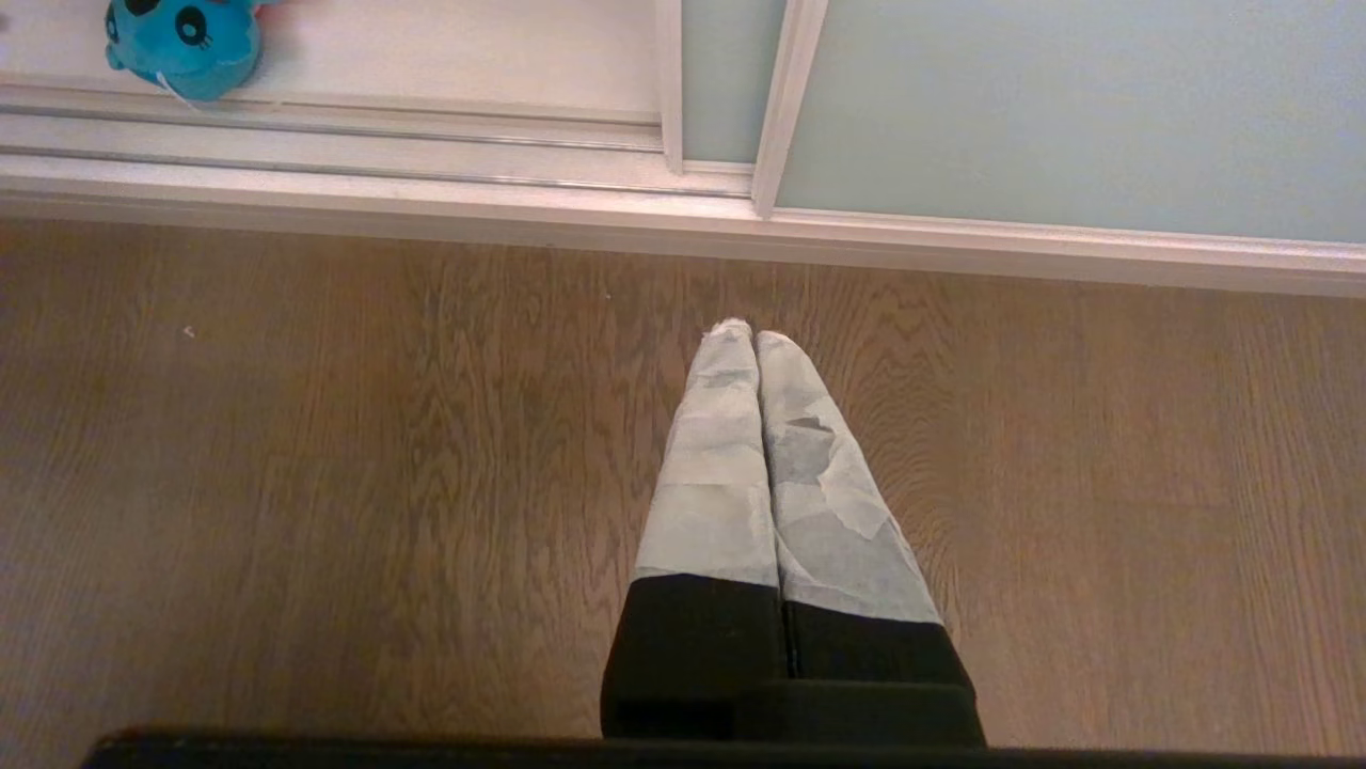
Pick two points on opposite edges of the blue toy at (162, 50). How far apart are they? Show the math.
Actual span ≈ 12.2 cm
Edge pixels: (106, 50), (259, 50)
Span in the image = 259 − 106 = 153 px
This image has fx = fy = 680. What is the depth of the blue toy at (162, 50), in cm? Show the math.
Depth = focal length × actual span ÷ span in the image = 680 × 12.2 ÷ 153 = 54.2 cm
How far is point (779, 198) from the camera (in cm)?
59.3
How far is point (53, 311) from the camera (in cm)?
67.0
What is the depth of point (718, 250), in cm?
69.3
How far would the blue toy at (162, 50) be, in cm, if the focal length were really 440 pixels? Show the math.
Depth = focal length × actual span ÷ span in the image = 440 × 12.2 ÷ 153 = 35.1 cm
